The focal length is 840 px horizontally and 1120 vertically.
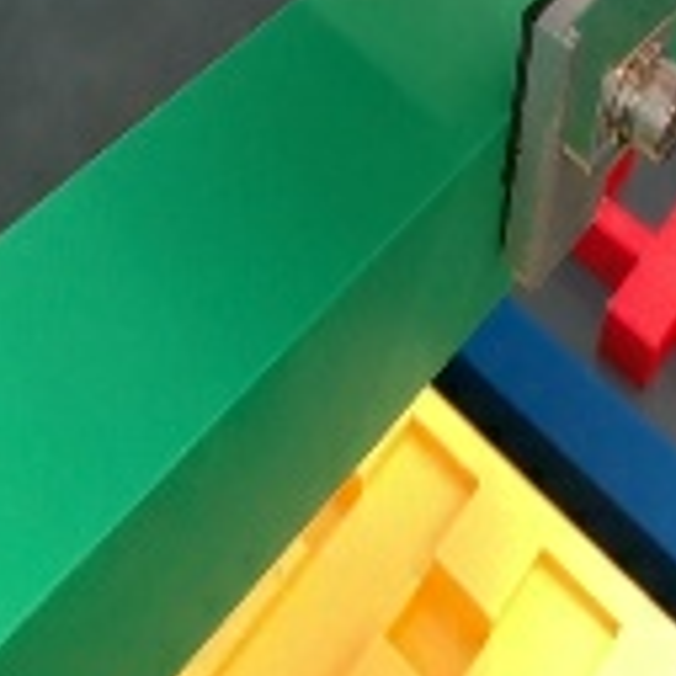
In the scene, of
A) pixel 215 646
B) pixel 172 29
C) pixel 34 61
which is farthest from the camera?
pixel 172 29

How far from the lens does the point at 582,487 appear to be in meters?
0.38

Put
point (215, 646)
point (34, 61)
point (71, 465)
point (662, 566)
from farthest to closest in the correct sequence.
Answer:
1. point (34, 61)
2. point (662, 566)
3. point (215, 646)
4. point (71, 465)

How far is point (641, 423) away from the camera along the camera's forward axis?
386 millimetres

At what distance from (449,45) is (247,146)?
1.50 inches

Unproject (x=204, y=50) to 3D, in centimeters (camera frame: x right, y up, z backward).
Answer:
(-7.2, 11.8, -45.8)

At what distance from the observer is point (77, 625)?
114mm

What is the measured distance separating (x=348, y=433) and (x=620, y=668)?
0.22 m

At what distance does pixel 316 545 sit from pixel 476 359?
0.350ft

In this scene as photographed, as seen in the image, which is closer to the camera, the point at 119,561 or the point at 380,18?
the point at 119,561

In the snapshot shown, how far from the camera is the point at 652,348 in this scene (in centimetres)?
41.7

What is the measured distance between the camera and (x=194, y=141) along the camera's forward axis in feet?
0.45

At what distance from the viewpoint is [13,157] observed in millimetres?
412

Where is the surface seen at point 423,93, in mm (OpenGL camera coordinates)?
(15, 31, -139)

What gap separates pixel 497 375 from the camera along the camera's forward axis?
0.40 meters

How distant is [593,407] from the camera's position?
39.2 cm

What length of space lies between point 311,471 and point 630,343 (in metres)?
0.32

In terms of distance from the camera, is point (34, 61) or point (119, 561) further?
point (34, 61)

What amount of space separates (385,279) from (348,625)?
237 millimetres

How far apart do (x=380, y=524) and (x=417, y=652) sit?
0.142ft

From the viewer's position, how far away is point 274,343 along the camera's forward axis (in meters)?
0.12

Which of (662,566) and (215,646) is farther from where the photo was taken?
(662,566)

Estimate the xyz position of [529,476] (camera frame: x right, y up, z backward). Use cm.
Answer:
(9.7, -5.2, -41.5)
